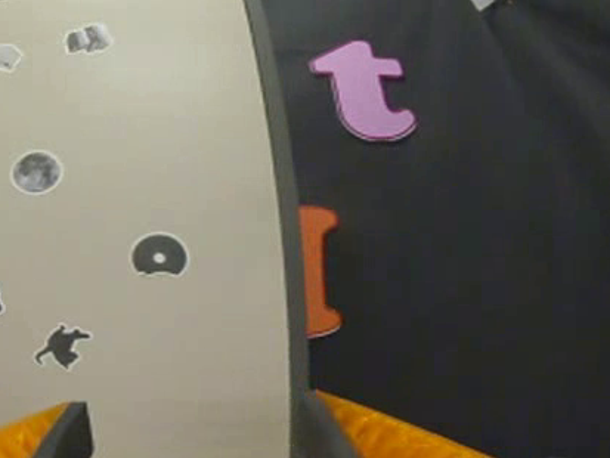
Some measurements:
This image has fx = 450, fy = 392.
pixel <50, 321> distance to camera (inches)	13.3
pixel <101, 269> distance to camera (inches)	13.9
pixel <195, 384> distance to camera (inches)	14.5
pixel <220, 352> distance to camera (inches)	14.8
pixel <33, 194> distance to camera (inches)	13.4
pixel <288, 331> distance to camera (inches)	15.4
